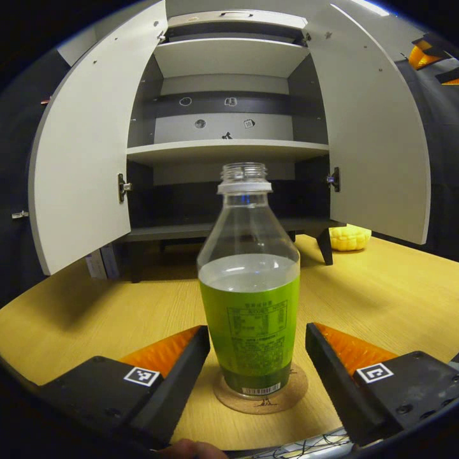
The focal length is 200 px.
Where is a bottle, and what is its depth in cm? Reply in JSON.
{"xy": [248, 299], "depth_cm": 10.0}
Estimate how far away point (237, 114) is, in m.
0.60
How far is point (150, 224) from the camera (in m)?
0.46
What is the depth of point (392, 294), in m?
0.31
